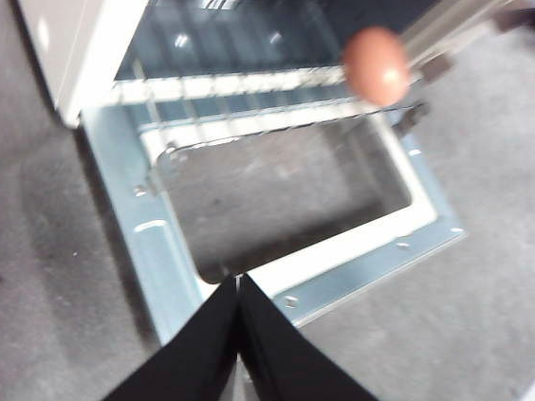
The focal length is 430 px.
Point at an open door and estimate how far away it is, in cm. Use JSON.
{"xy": [344, 267], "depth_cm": 30.5}
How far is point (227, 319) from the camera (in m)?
0.10
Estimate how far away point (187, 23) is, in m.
0.35
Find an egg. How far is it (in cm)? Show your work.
Position in the image: (376, 66)
Opposite edges: (367, 27), (385, 106)
Apparent span = √((385 - 367)² + (106 - 27)²) = 81 px
Actual span ≈ 6.3 cm
Distance from the camera = focal length · actual span / apparent span = 430 · 6.3 / 81 = 33.4 cm
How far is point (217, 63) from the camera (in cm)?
35.2
